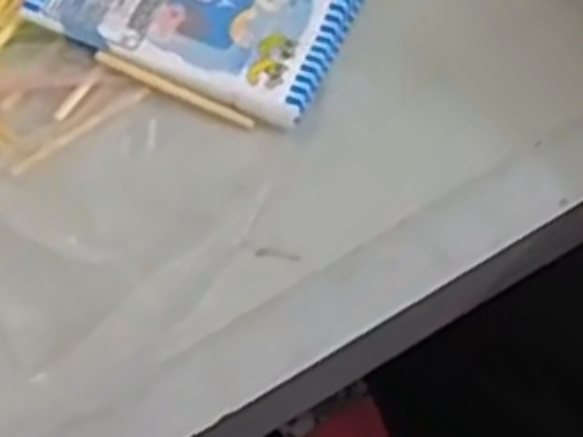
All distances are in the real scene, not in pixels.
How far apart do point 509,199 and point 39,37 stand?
172mm

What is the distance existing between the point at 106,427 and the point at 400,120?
13.8 centimetres

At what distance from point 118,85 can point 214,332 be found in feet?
0.303

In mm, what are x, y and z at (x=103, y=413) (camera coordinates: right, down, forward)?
(-57, 58, 355)

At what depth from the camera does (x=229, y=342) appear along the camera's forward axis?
36.6 centimetres

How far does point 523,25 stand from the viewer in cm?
39.3

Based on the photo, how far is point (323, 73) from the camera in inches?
15.39

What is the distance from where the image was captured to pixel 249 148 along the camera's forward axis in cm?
38.8

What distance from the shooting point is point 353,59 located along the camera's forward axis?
39.4cm

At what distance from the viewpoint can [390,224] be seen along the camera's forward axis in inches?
14.80

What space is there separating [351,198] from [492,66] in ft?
0.222

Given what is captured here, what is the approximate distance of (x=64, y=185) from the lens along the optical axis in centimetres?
38.7

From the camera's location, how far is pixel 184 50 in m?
0.392

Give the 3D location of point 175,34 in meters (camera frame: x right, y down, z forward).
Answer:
(-0.040, -0.064, 0.395)

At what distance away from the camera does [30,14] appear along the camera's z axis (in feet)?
1.294

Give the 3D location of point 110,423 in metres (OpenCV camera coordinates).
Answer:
(-0.055, 0.062, 0.356)

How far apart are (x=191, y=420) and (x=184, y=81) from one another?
0.112 metres

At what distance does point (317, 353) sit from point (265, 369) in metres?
0.017
